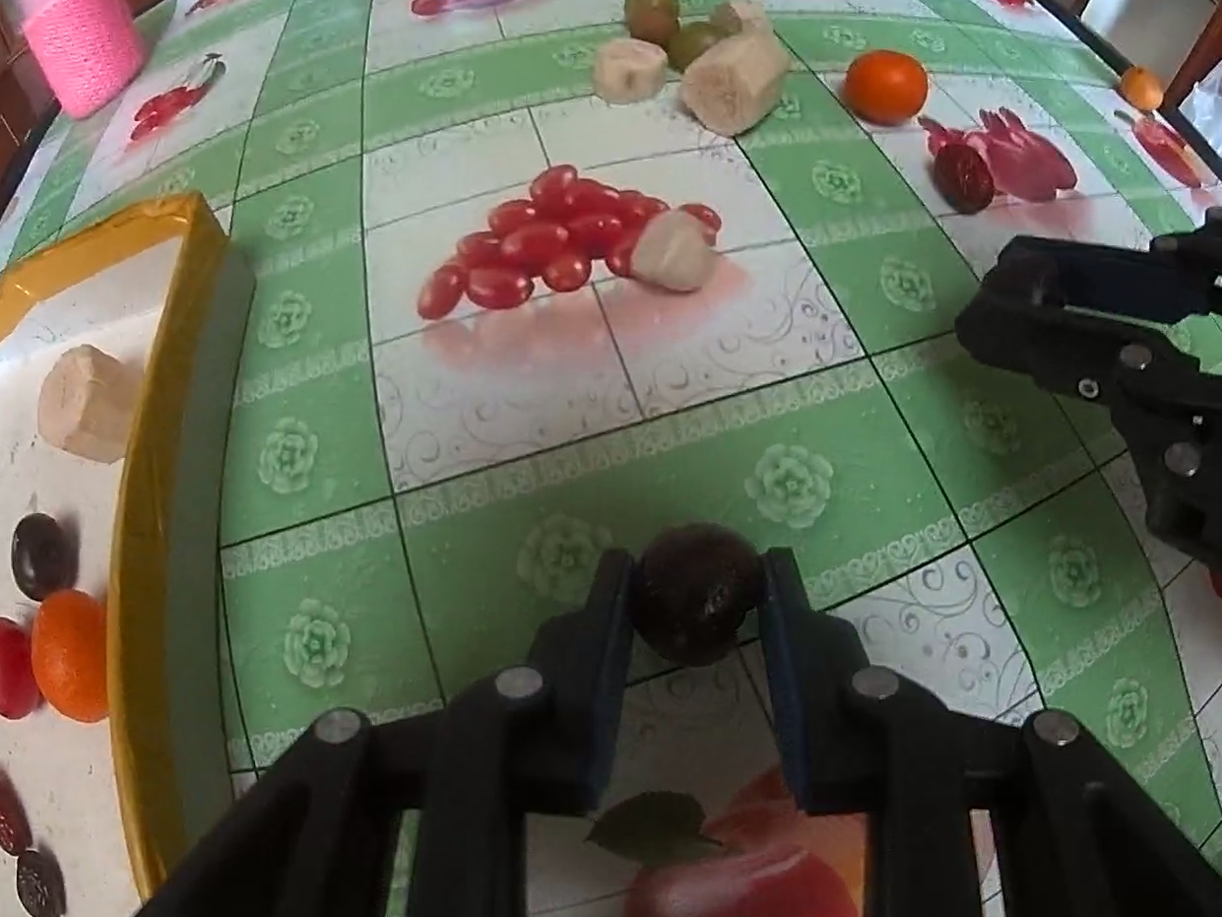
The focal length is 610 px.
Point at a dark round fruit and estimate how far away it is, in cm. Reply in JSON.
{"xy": [699, 575], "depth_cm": 10.7}
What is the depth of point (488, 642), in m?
0.125
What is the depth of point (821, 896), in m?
0.102
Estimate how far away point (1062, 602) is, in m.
0.139
